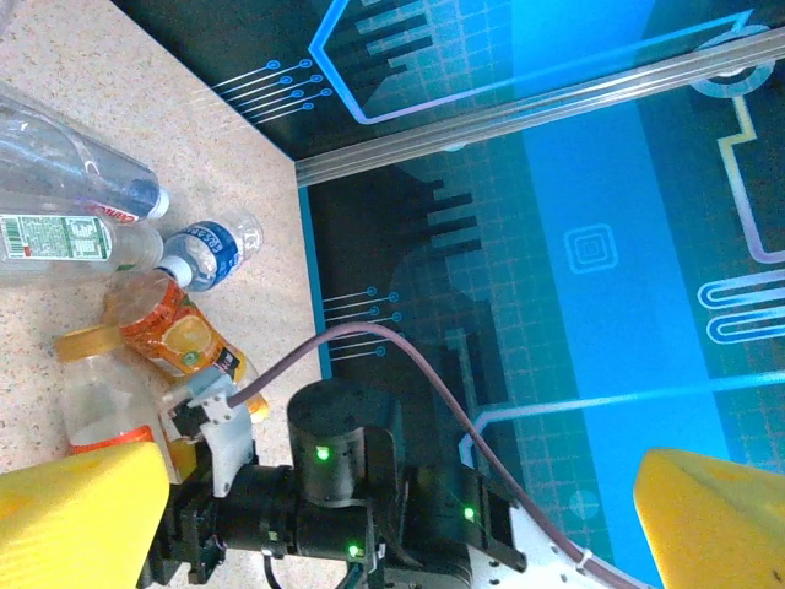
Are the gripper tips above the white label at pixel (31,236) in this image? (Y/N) N
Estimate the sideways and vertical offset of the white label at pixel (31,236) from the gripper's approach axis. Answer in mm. left: 222mm, down: 25mm
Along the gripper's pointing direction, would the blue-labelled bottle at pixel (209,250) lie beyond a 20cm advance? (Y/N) Y
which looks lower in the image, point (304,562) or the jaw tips point (304,562)
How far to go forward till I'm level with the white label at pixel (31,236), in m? about 0.197m
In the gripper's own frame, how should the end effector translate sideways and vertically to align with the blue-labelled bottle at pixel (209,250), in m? left: 0.184m, down: 0.098m
